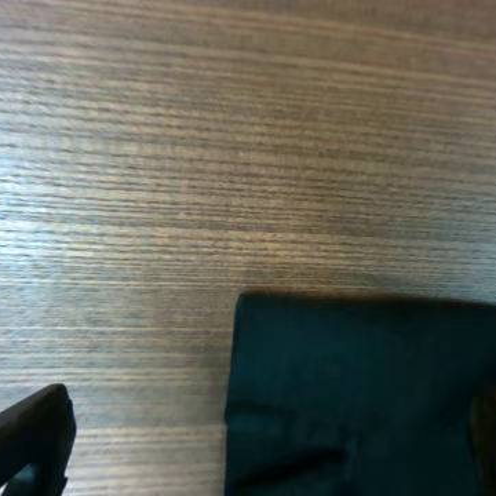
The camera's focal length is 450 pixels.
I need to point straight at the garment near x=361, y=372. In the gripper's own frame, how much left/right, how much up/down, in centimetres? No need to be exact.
right: 3, down: 4

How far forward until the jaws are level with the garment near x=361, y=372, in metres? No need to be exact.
0.06

